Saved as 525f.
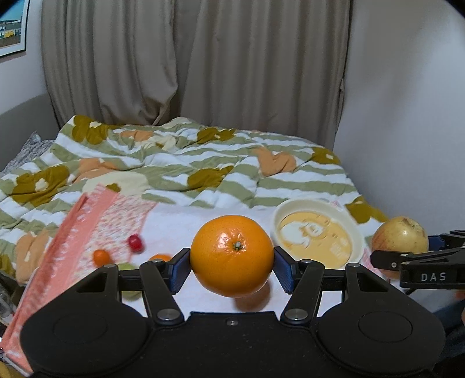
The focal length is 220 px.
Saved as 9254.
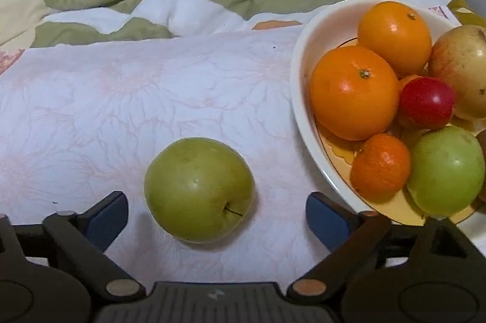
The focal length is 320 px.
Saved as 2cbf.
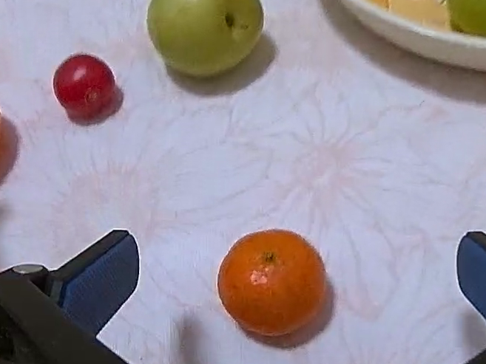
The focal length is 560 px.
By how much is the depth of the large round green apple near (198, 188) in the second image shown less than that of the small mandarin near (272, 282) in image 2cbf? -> 26mm.
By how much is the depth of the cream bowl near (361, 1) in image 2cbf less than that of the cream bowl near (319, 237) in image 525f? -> 170mm.
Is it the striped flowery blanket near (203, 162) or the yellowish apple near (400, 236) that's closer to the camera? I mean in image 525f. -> The yellowish apple.
